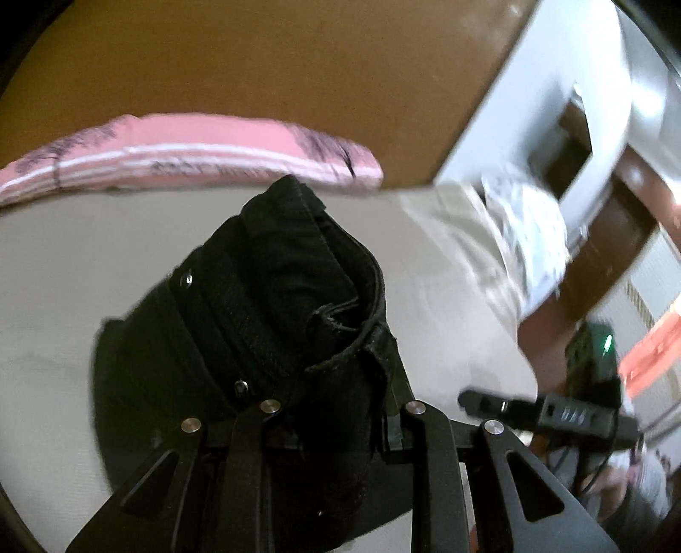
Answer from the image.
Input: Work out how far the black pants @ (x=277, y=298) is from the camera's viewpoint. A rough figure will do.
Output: 12 centimetres
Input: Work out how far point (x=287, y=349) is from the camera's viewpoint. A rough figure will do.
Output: 11 centimetres
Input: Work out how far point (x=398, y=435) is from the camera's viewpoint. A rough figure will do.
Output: 7 centimetres
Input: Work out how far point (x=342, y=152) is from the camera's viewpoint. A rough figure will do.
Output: 53 centimetres
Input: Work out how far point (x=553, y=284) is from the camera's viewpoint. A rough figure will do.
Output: 79 centimetres
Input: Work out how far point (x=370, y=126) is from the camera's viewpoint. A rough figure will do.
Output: 61 centimetres
